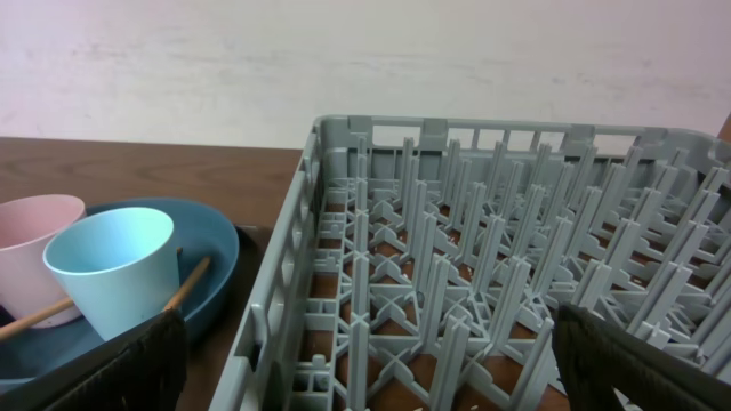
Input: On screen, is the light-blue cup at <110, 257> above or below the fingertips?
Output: The light-blue cup at <110, 257> appears above the fingertips in the frame.
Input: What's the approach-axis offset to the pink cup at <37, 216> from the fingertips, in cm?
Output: 18.9 centimetres ahead.
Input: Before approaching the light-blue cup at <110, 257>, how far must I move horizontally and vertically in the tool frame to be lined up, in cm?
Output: The gripper should go 19.4 centimetres to the left and 8.3 centimetres down.
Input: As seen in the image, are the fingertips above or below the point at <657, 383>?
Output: In the image, the fingertips are above the point at <657, 383>.
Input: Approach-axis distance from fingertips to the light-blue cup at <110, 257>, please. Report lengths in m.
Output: 0.166 metres along the approach axis.
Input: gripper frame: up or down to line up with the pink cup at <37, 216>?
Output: In the gripper frame, the vertical direction toward the pink cup at <37, 216> is down.
